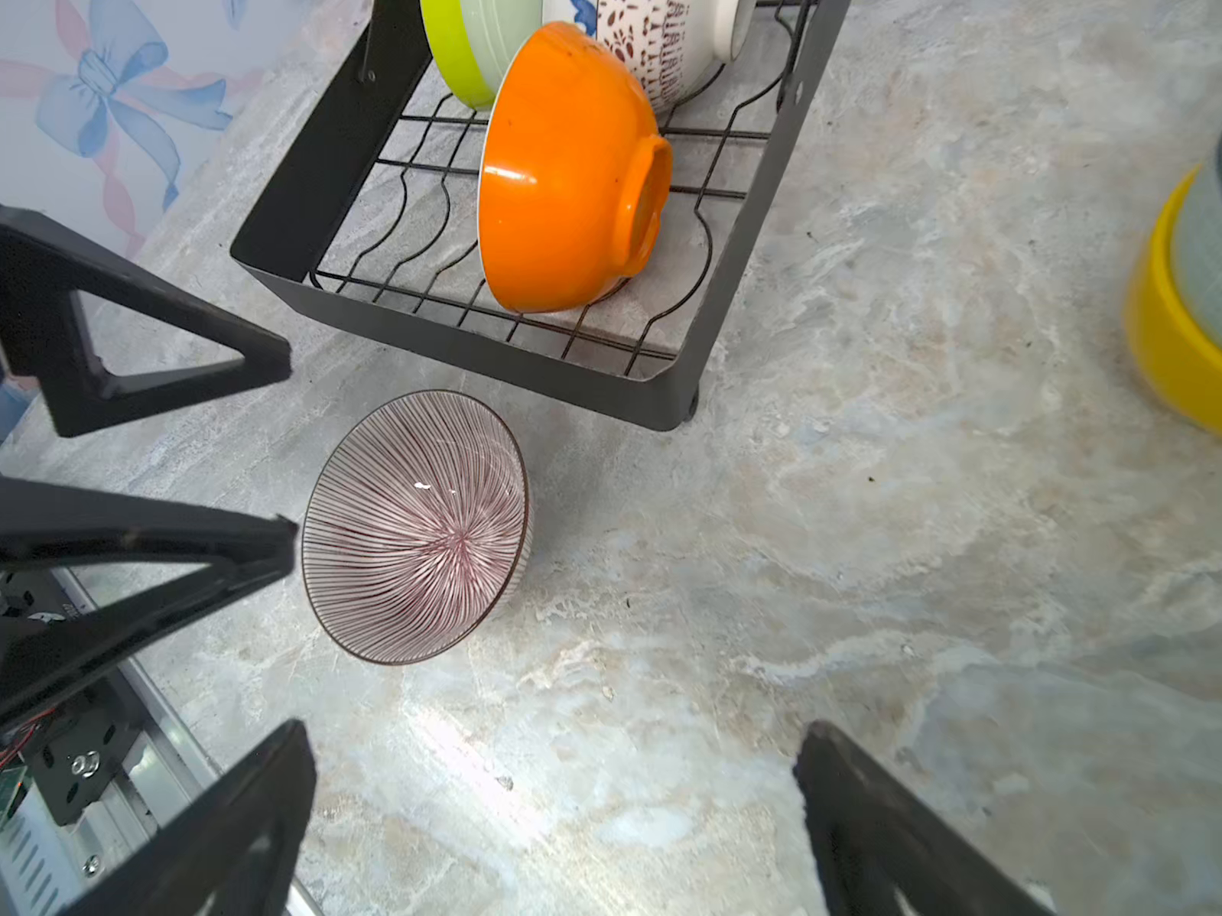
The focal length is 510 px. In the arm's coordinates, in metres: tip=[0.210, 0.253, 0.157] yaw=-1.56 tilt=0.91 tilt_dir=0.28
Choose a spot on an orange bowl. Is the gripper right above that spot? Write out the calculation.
Orange bowl: pixel (575, 153)
Going straight down, the gripper lands at: (672, 718)
Offset right in the image ≈ -0.010 m
Offset up in the image ≈ 0.201 m
Image right, in the arm's axes = (cos(yaw), sin(yaw)) = (cos(-1.56), sin(-1.56)) = (0.011, -1.000)
Image up, in the arm's axes = (-sin(yaw), cos(yaw)) = (1.000, 0.011)
Move = offset right × image right + offset up × image up = -0.010 × (0.011, -1.000) + 0.201 × (1.000, 0.011) = (0.201, 0.012) m
Target = tip + move = (0.210, 0.253) + (0.201, 0.012) = (0.411, 0.265) m
Length of the move = √(0.201² + 0.012²) = 0.201 m
Lined up (within 0.02 m)? 0.201 ≥ 0.02, so no
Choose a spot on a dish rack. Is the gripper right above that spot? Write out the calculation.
Dish rack: pixel (356, 238)
Going straight down, the gripper lands at: (672, 718)
Offset right in the image ≈ -0.217 m
Offset up in the image ≈ 0.308 m
Image right, in the arm's axes = (cos(yaw), sin(yaw)) = (cos(-1.56), sin(-1.56)) = (0.011, -1.000)
Image up, in the arm's axes = (-sin(yaw), cos(yaw)) = (1.000, 0.011)
Move = offset right × image right + offset up × image up = -0.217 × (0.011, -1.000) + 0.308 × (1.000, 0.011) = (0.306, 0.220) m
Target = tip + move = (0.210, 0.253) + (0.306, 0.220) = (0.516, 0.473) m
Length of the move = √(0.306² + 0.220²) = 0.377 m
Lined up (within 0.02 m)? 0.377 ≥ 0.02, so no
